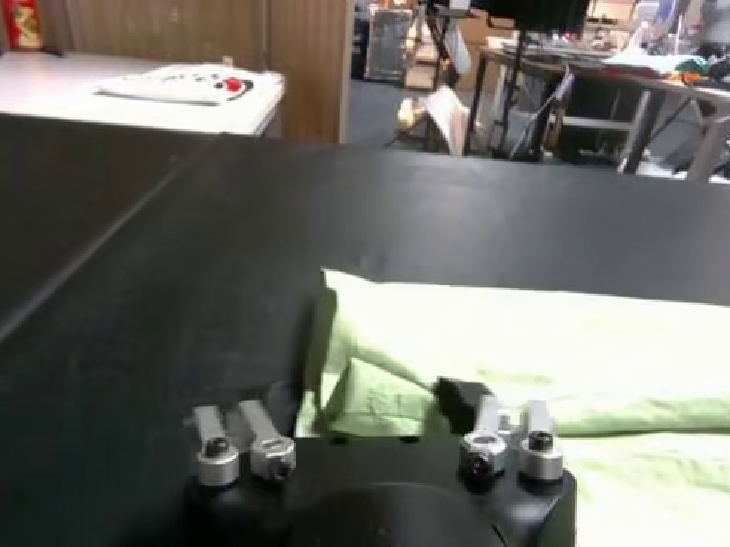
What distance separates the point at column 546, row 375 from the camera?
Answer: Roughly 25.0 centimetres from the viewpoint.
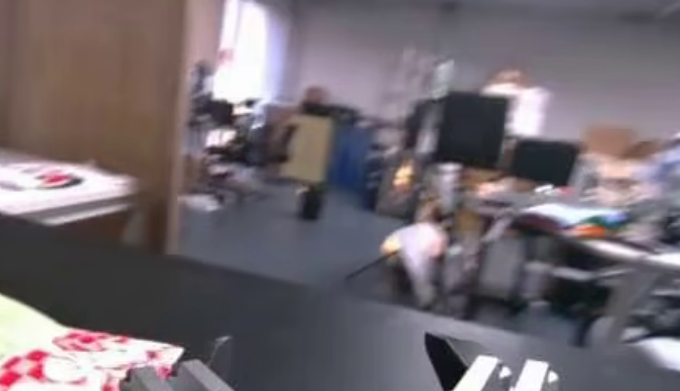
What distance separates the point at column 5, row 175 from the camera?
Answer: Roughly 93.4 centimetres from the viewpoint.
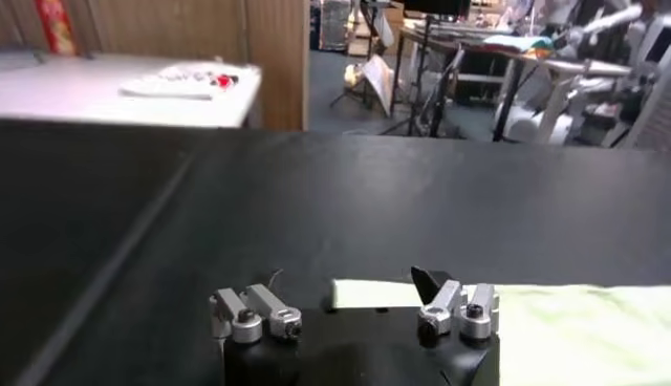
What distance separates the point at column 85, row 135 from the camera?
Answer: Roughly 52.4 centimetres from the viewpoint.
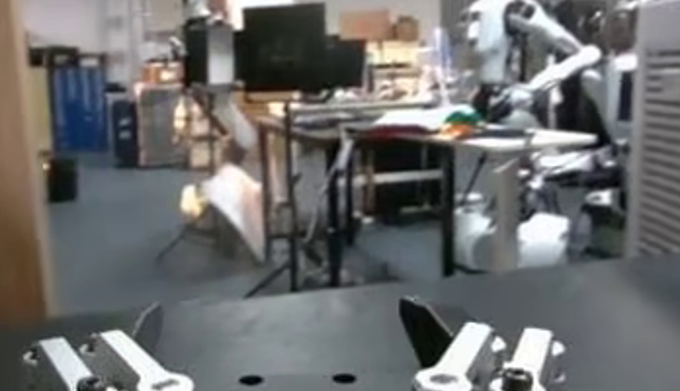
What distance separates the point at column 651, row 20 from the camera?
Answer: Roughly 151.2 centimetres from the viewpoint.
